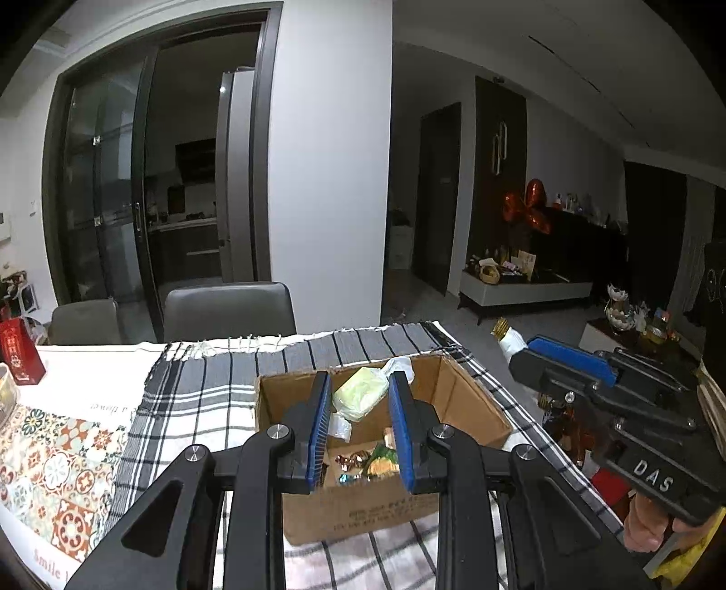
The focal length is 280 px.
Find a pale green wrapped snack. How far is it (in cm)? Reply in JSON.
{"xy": [359, 394], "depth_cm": 13.5}
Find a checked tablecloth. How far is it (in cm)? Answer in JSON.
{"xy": [204, 400], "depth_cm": 43.4}
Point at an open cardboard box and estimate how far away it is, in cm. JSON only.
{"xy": [472, 409], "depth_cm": 28.4}
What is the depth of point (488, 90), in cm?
178.6
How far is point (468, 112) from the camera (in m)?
2.00
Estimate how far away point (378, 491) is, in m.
0.19
